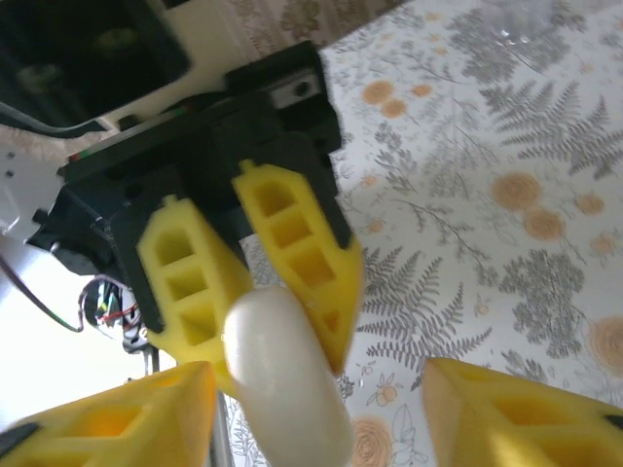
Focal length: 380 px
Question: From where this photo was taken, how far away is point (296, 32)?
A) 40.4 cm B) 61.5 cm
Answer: B) 61.5 cm

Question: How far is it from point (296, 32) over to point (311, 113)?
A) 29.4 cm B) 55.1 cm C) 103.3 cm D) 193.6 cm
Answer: B) 55.1 cm

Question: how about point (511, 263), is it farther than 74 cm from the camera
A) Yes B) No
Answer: B) No

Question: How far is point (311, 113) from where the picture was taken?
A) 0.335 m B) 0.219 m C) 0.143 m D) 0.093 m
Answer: C) 0.143 m

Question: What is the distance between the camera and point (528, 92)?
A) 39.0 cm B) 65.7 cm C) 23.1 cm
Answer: A) 39.0 cm

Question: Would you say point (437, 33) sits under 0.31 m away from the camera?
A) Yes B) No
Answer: B) No

